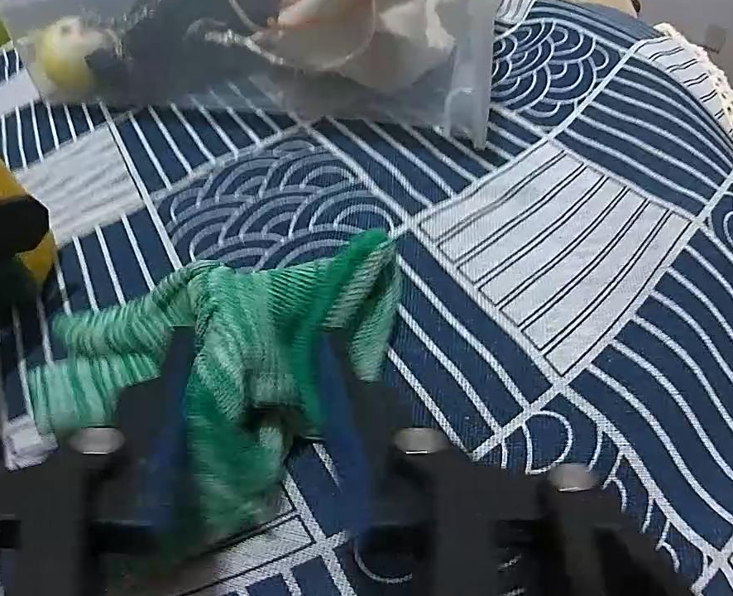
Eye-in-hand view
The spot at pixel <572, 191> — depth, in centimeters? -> 16.8 centimeters, roughly.
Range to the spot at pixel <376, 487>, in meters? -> It's about 0.077 meters away.
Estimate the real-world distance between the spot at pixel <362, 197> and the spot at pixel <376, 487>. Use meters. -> ~0.117 meters
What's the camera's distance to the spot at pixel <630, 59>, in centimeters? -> The camera is 19.6 centimeters from the spot at pixel <630, 59>.
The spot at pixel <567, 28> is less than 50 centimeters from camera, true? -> Yes
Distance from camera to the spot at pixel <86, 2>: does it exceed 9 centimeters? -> Yes
